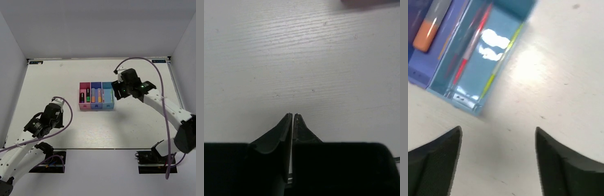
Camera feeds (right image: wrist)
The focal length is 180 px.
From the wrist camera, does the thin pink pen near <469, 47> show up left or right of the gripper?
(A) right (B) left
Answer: (B) left
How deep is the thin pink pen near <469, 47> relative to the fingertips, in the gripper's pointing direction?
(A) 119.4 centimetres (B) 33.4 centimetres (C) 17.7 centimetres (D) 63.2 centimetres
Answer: (C) 17.7 centimetres
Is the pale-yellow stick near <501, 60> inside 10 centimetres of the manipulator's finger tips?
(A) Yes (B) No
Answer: (B) No
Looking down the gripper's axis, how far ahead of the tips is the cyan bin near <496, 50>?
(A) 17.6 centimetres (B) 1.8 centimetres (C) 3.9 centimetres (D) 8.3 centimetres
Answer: (A) 17.6 centimetres
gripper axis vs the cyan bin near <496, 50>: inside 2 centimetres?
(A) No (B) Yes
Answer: (A) No
